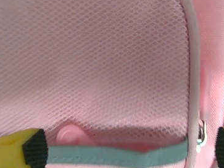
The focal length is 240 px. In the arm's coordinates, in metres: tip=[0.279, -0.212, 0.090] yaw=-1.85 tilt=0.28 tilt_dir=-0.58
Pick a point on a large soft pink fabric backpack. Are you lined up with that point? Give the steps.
Large soft pink fabric backpack: at (65, 44)
Where the gripper would land: (127, 116)
Gap right in the image ≈ -0.026 m
Gap up in the image ≈ 0.034 m
Image right, in the arm's axes = (cos(yaw), sin(yaw)) = (cos(-1.85), sin(-1.85)) = (-0.276, -0.961)
Image up, in the arm's axes = (-sin(yaw), cos(yaw)) = (0.961, -0.276)
Move = gap right × image right + gap up × image up = -0.026 × (-0.276, -0.961) + 0.034 × (0.961, -0.276) = (0.040, 0.016) m
Goal = tip + move = (0.279, -0.212) + (0.040, 0.016) = (0.319, -0.196) m
Length of the move = √(0.040² + 0.016²) = 0.043 m
Lined up (within 0.02 m)? 0.043 ≥ 0.02, so no
